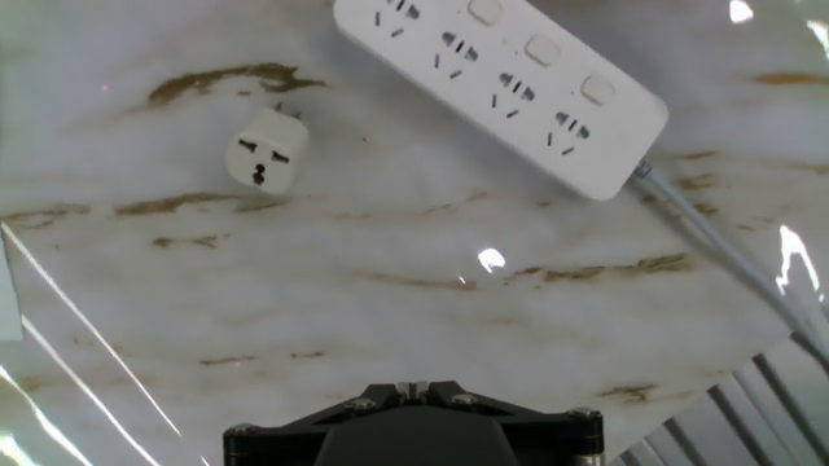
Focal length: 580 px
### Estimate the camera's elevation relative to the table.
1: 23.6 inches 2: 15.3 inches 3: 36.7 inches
2

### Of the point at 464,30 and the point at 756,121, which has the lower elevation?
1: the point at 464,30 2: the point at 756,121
2

